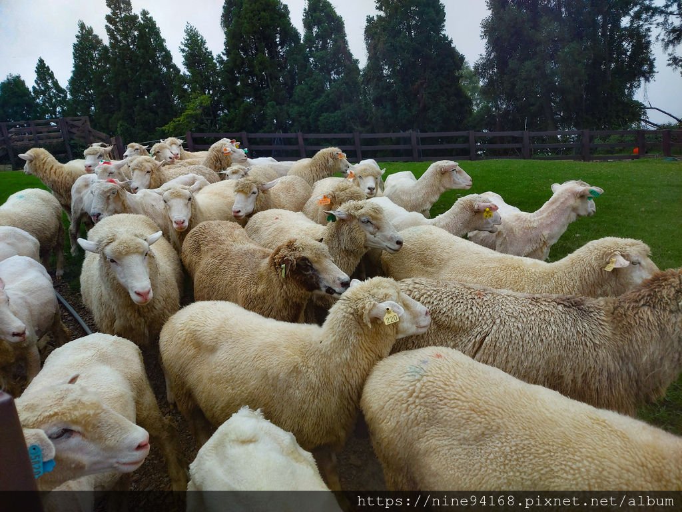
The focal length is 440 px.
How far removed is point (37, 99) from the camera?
1362 inches

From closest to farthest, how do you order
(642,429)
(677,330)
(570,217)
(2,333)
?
(642,429) < (677,330) < (2,333) < (570,217)

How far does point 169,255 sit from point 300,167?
448cm

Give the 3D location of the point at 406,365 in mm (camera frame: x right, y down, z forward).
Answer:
(419, 699, 2836)

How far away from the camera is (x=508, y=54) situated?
866 inches

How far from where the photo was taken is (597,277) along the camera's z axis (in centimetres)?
405

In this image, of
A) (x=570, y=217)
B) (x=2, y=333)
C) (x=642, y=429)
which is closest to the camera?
(x=642, y=429)

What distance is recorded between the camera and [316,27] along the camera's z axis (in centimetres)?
2372

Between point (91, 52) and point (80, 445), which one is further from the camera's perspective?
point (91, 52)

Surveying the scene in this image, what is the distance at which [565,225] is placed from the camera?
6188 millimetres

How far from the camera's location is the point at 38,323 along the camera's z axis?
15.1 ft

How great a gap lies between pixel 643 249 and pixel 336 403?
10.0 ft

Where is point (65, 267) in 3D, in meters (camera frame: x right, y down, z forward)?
(-4.82, 0.20, 7.77)

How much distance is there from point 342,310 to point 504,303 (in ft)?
4.21

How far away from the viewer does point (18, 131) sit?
21.9 meters

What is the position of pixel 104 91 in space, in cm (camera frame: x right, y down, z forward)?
(-1531, -1069, 2881)

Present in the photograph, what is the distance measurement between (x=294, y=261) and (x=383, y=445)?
1.93m

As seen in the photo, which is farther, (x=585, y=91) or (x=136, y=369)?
(x=585, y=91)

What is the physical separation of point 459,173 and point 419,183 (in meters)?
0.75

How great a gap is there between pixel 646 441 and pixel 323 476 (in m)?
2.02

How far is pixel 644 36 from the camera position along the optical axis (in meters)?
20.7

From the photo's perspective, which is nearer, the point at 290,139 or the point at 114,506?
the point at 114,506

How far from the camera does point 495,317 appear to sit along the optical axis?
131 inches
